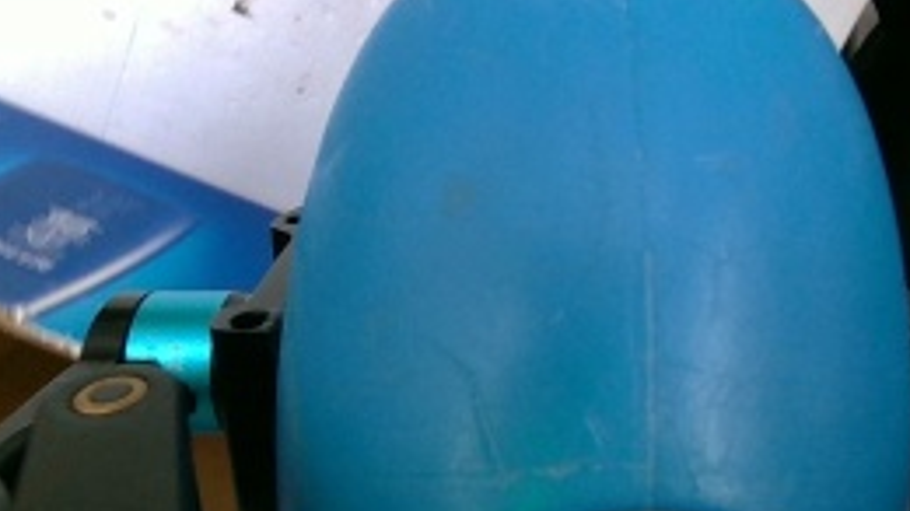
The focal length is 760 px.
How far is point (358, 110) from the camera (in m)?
0.078
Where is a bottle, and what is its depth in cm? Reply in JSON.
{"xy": [589, 264], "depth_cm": 6.5}
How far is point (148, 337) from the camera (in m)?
0.085
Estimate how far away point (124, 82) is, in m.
0.344
